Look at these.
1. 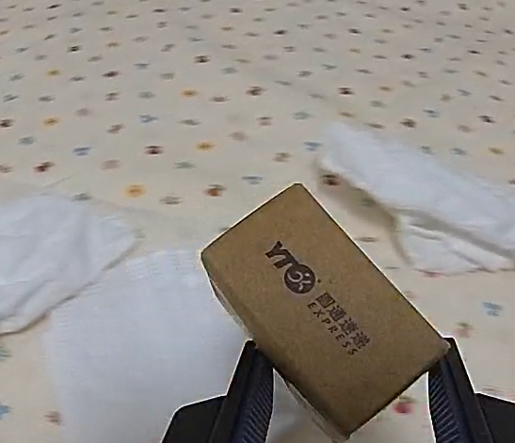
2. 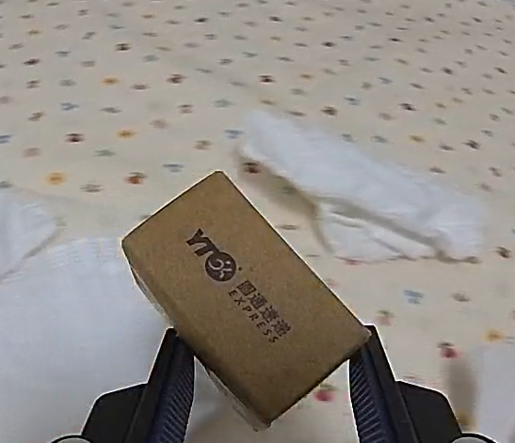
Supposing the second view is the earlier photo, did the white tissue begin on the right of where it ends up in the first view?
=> no
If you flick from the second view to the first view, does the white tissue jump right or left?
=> right
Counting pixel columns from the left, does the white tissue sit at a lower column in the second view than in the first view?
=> yes
